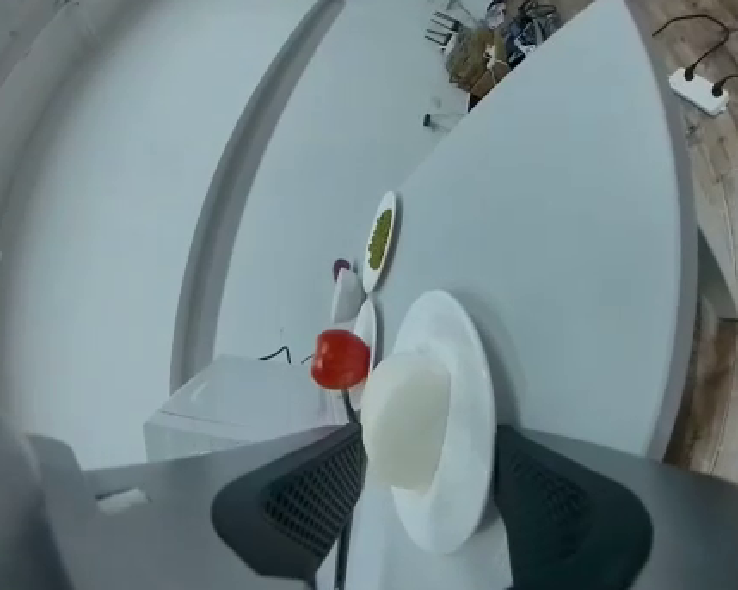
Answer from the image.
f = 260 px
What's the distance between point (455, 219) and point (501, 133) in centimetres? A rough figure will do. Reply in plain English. Around 7 cm, point to point.
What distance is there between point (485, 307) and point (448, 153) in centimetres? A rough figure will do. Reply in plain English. 17 cm
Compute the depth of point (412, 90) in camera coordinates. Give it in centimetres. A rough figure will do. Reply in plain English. Its depth is about 160 cm.
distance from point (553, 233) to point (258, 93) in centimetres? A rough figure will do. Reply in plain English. Looks like 184 cm.
